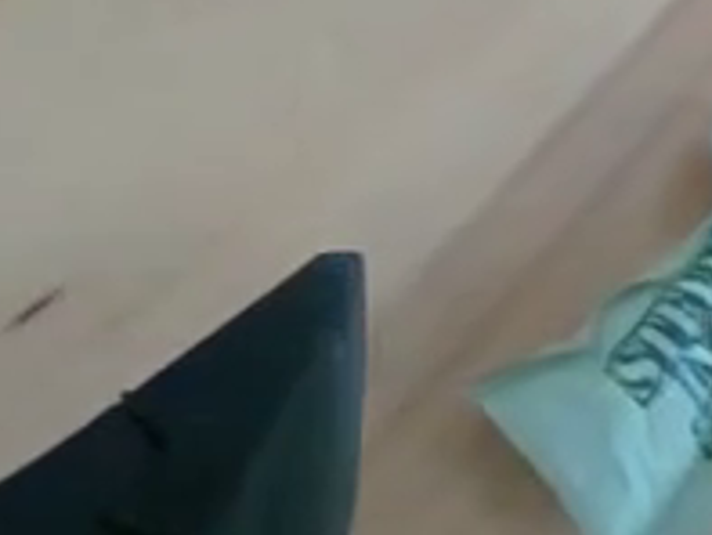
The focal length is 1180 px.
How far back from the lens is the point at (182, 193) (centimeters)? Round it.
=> It's 14cm away.
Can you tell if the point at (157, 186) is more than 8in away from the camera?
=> no
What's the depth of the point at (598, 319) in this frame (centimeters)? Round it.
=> 13cm, roughly.
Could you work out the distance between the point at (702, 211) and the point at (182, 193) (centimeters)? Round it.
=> Close to 6cm.
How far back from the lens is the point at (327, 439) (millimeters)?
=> About 91mm from the camera.
